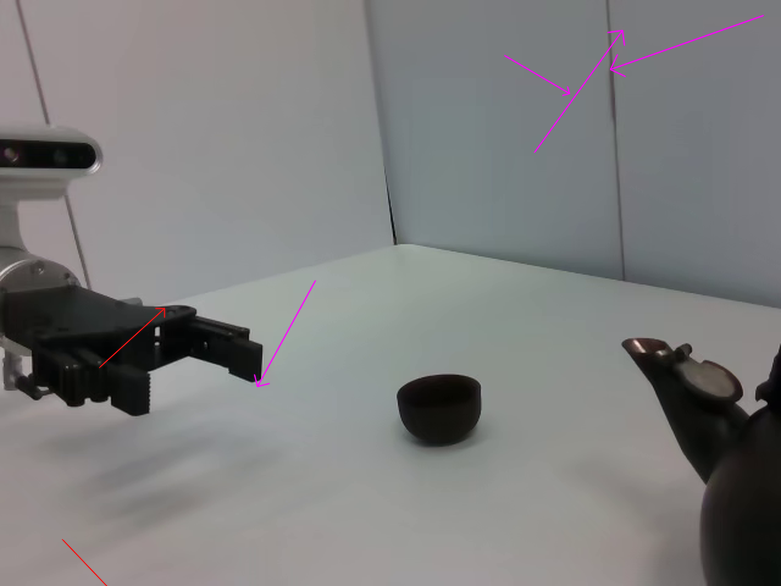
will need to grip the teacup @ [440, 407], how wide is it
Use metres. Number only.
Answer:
0.049
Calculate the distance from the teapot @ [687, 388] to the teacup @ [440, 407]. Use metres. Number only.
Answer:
0.204
